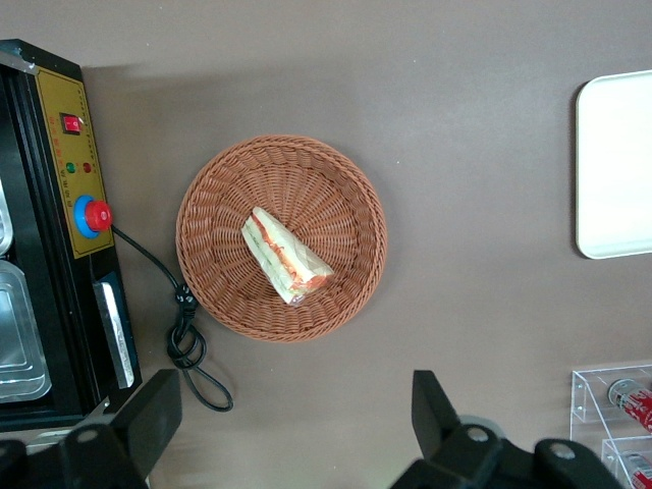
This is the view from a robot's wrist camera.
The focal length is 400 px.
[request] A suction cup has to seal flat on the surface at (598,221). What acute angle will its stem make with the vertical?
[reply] roughly 1 deg
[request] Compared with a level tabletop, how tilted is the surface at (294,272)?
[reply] roughly 42 deg
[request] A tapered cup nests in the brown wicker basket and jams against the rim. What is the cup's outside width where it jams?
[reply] roughly 27.3 centimeters
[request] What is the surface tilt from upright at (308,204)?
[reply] roughly 88 deg
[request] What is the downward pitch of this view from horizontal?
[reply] roughly 79 deg
